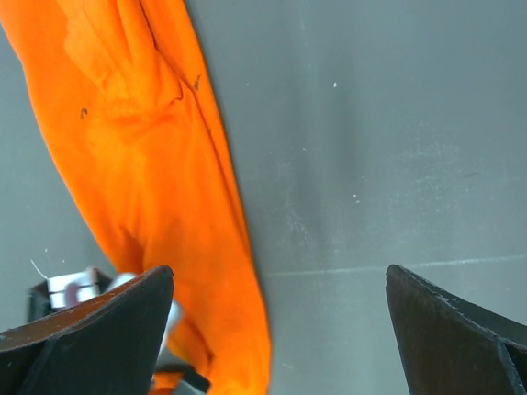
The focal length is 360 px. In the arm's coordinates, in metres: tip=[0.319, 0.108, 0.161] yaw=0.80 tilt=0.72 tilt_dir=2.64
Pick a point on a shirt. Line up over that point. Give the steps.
Shirt: pixel (151, 165)
Where the gripper would land: (322, 216)
Gap right in the picture ≈ -0.139 m
Gap up in the picture ≈ 0.038 m
Picture right, in the arm's axes = (cos(yaw), sin(yaw)) = (cos(0.80), sin(0.80)) = (0.697, 0.717)
Picture up, in the arm's axes = (-sin(yaw), cos(yaw)) = (-0.717, 0.697)
Move = gap right · picture right + gap up · picture up = -0.139 · (0.697, 0.717) + 0.038 · (-0.717, 0.697) = (-0.124, -0.073) m
Target = tip + move = (0.319, 0.108) + (-0.124, -0.073) = (0.195, 0.035) m
Length of the move = √((-0.124)² + (-0.073)²) = 0.144 m
Lined up already (within 0.02 m)? 0.144 ≥ 0.02, so no
